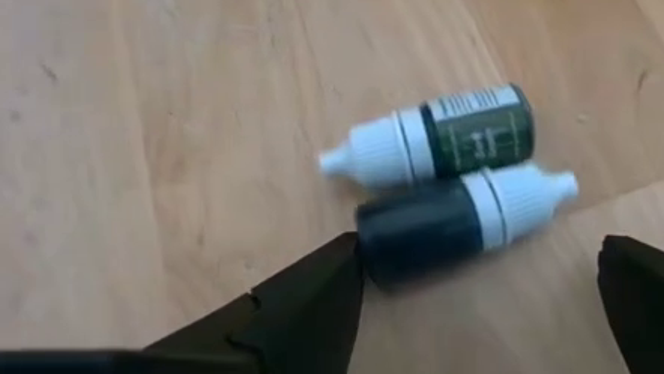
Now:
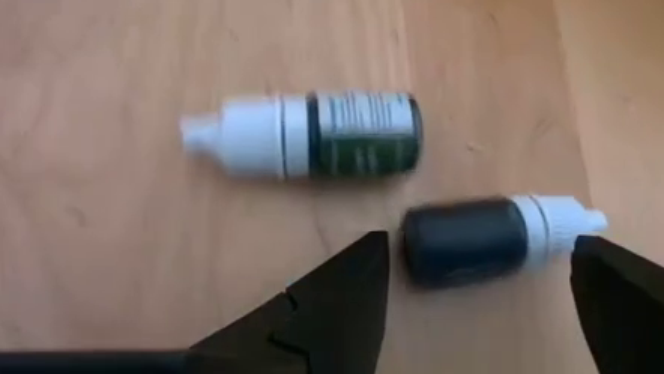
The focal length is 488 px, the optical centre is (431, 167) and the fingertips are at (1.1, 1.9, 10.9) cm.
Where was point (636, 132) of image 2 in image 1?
out of view
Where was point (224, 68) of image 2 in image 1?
[337, 121]
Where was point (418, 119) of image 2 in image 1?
[528, 107]
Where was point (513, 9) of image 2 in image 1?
out of view
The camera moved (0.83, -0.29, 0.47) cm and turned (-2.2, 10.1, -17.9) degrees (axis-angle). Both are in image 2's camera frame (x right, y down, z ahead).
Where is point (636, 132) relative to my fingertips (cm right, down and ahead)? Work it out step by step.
Match in image 1: out of view, so can't triangulate
Depth by eye: about 14.1 cm
Right of the camera = (x - centre x) * depth / focal length = (636 - 431) * 14.1 / 488 = 5.9 cm
Down from the camera = (y - centre y) * depth / focal length = (132 - 167) * 14.1 / 488 = -1.0 cm
Offset = (right, down, depth) - fingertips = (5.9, -1.0, 14.1) - (1.1, 1.9, 10.9) = (4.8, -2.9, 3.2) cm
Would the fingertips close on that exact spot? no
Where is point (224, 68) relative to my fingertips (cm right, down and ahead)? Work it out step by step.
Match in image 1: (337, 121)
Lens distortion: small
Without the rotation = (337, 121) rotated by (2.2, -10.1, 17.9) degrees = (268, 58)
Parallax in x = 268 - 224 = 44 px
Pixels from centre = 268 - 431 = -163 px
Depth = (focal length * move right - pixels from centre * move ahead) / parallax = (488 * 0.83 - (-163) * 0.47) / 44 = (405.04 - (-76.61)) / 44 = 481.65 / 44 = 10.9 cm
Right of the camera = (x - centre x) * depth / focal length = (224 - 431) * 10.9 / 488 = -4.6 cm
Down from the camera = (y - centre y) * depth / focal length = (68 - 167) * 10.9 / 488 = -2.2 cm
Offset = (right, down, depth) - fingertips = (-4.6, -2.2, 10.9) - (1.1, 1.9, 10.9) = (-5.7, -4.1, 0.0) cm
Would the fingertips close on that exact spot? no
